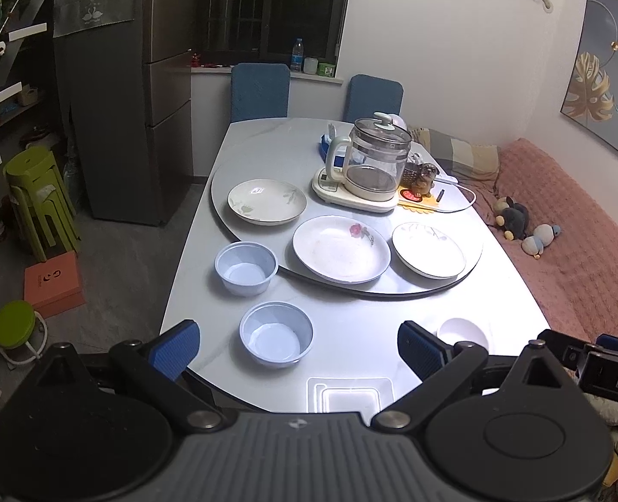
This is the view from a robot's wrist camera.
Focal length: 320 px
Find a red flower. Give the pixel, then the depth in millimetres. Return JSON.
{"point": [355, 230], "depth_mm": 719}
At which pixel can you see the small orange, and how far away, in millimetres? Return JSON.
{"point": null, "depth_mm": null}
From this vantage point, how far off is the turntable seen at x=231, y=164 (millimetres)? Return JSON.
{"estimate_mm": 949}
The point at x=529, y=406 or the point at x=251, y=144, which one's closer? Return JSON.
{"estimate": "point at x=529, y=406"}
